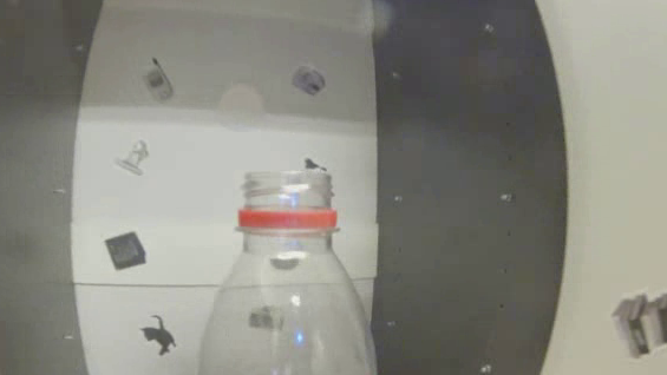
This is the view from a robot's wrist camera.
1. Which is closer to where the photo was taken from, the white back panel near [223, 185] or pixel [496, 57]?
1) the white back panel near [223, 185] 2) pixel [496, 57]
2
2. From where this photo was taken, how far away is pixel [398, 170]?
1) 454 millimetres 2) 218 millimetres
1
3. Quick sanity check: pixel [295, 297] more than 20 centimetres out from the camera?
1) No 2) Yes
1
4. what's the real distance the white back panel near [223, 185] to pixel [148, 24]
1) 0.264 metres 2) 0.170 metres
1
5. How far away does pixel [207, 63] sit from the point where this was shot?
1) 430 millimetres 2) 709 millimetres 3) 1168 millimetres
1
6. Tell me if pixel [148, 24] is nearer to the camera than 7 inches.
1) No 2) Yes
1
